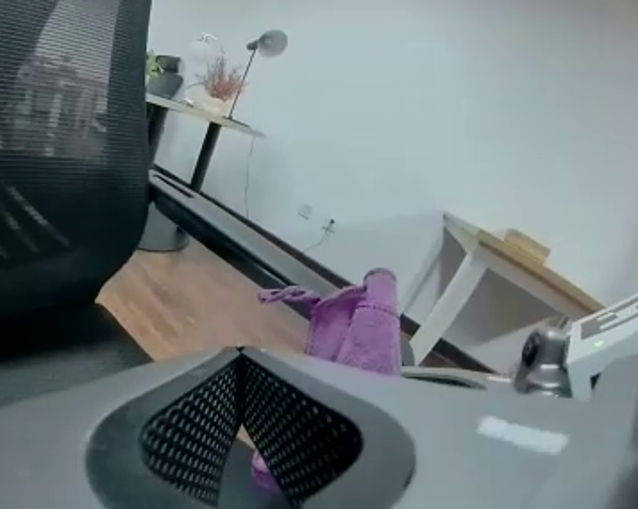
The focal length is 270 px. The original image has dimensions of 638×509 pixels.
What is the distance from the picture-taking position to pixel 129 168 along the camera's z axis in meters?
0.220

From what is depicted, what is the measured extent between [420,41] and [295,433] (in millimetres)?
1949

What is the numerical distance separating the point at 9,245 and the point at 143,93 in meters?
0.212

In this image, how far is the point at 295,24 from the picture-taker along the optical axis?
156.2 centimetres

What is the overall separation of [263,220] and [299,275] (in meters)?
1.806

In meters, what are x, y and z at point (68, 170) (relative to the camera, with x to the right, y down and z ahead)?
(-0.220, -0.073, 0.166)

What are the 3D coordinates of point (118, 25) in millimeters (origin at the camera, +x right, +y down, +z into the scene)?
(-191, -240, 167)

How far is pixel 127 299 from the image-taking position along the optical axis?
2.791 ft

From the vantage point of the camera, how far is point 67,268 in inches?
8.01

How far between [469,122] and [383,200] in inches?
26.27

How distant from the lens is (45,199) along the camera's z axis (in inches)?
6.12

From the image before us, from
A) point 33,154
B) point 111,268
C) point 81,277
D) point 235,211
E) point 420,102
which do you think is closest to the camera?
point 33,154

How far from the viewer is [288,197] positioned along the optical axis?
186.7 centimetres

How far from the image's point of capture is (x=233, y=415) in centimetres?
9.2

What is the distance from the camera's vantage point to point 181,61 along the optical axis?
192.5 cm

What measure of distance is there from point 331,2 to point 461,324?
2220 millimetres

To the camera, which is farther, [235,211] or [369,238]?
[235,211]

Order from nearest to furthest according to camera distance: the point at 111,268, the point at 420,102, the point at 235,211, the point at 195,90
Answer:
the point at 111,268 → the point at 195,90 → the point at 420,102 → the point at 235,211

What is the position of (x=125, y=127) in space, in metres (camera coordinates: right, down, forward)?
(-0.191, -0.130, 0.207)

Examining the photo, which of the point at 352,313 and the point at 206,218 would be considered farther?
the point at 206,218

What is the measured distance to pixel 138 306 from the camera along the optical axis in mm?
856

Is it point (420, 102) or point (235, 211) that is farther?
point (235, 211)

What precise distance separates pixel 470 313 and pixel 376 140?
3.787ft
